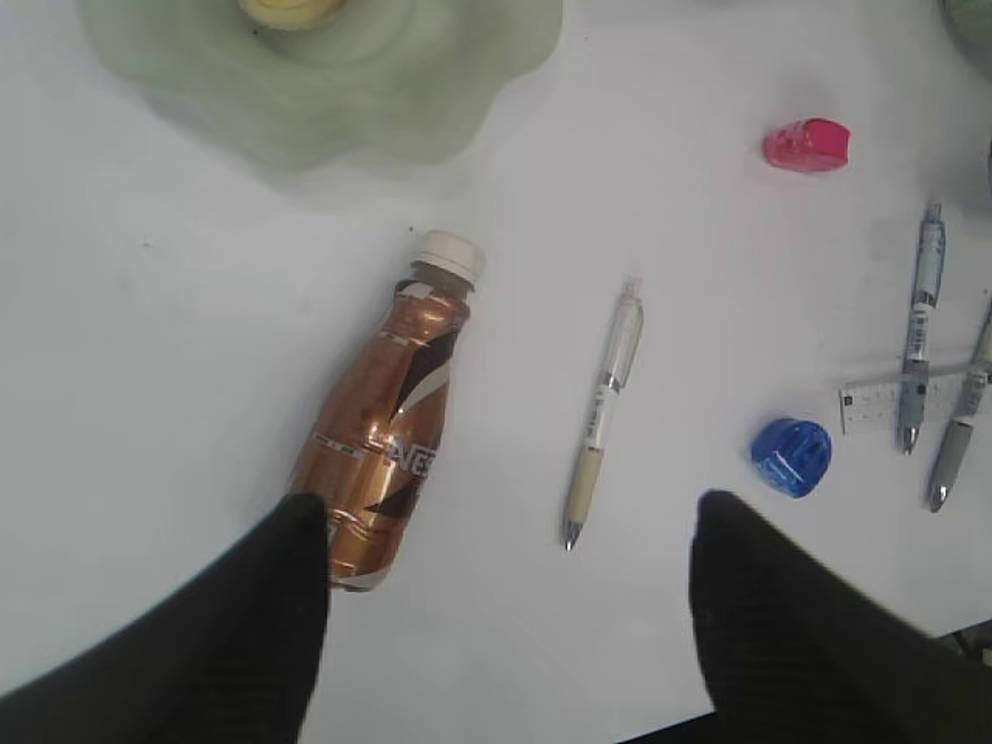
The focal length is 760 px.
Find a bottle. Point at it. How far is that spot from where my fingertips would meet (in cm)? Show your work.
Where the fingertips would meet: at (511, 547), depth: about 12.0 cm
Bottle: at (369, 450), depth: about 32.7 cm
Forward = object depth - fingertip depth = 32.7 - 12.0 = 20.7 cm
Right of the fingertips: about -5.7 cm
Down from the fingertips: about 1.3 cm
Distance = sqrt(forward^2 + right^2 + down^2) = sqrt(20.7^2 + (-5.7)^2 + 1.3^2) = 21.5 cm
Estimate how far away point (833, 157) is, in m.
0.41
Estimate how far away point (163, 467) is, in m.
0.36
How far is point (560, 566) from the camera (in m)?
0.41
